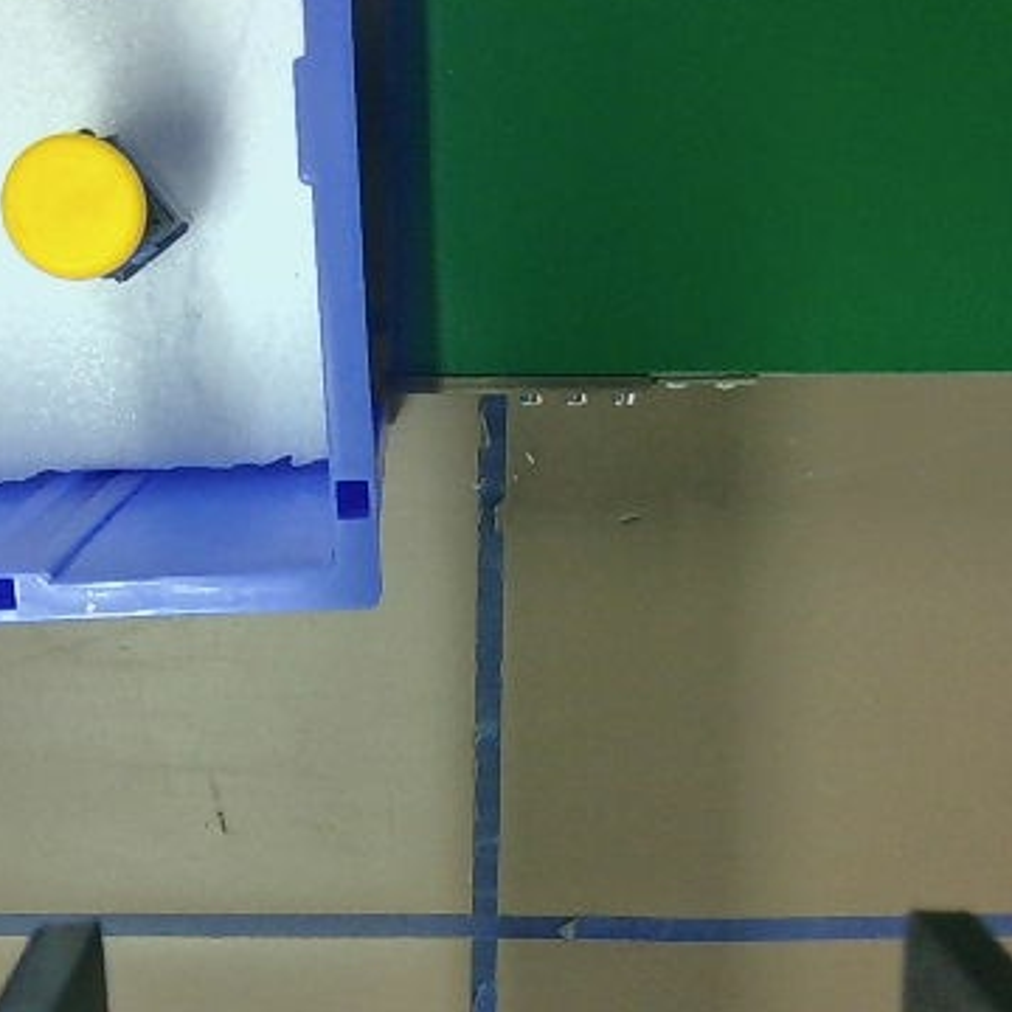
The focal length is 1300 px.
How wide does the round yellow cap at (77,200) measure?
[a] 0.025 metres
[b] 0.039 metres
b

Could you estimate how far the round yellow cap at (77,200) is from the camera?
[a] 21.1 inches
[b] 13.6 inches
b

